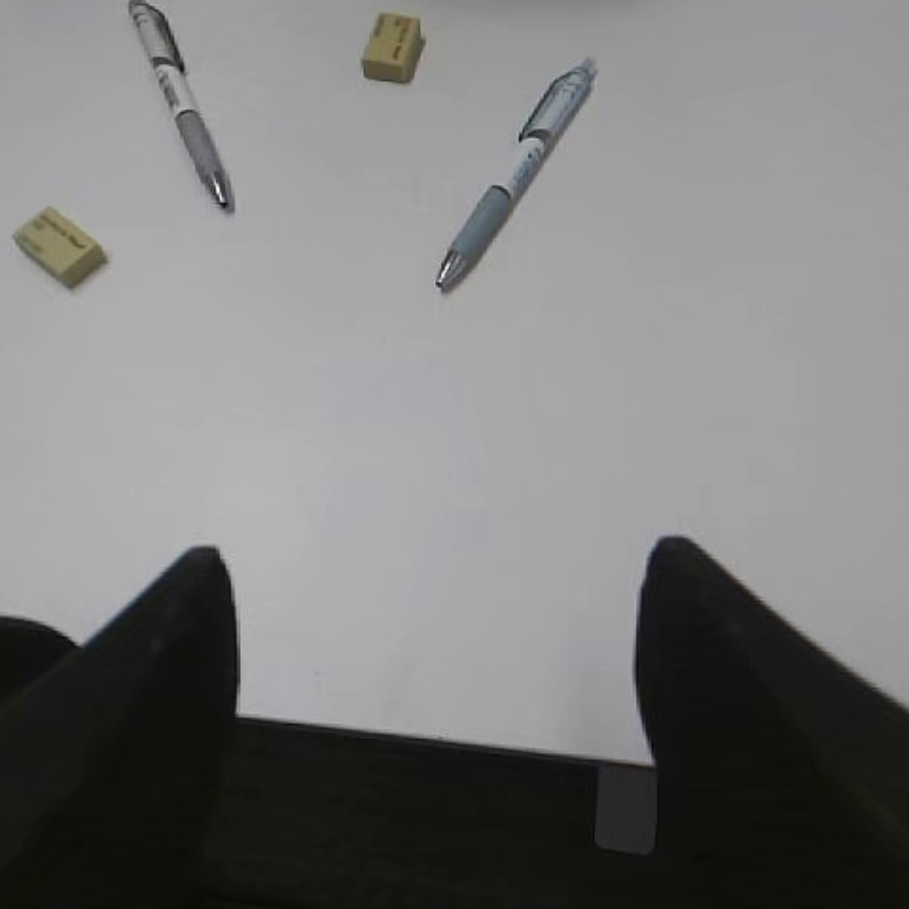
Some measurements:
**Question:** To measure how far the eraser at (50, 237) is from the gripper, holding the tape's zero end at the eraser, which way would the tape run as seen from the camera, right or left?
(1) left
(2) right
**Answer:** (2)

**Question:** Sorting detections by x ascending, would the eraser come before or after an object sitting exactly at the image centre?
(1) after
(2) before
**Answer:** (2)

